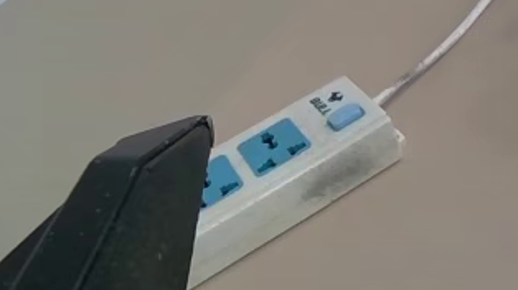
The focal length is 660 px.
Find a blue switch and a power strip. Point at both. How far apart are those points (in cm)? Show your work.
Blue switch: pixel (347, 114), depth ≈ 34.8 cm
Power strip: pixel (329, 142), depth ≈ 34.0 cm
Offset in the image plane ≈ 1.7 cm
Depth offset = 34.8 - 34.0 = 0.8 cm
Total distance = √(offset in the image plane² + depth offset²) = √(1.7² + 0.8²) = 1.9 cm
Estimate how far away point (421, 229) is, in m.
0.317
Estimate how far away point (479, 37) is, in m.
0.425
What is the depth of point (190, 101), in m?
0.456
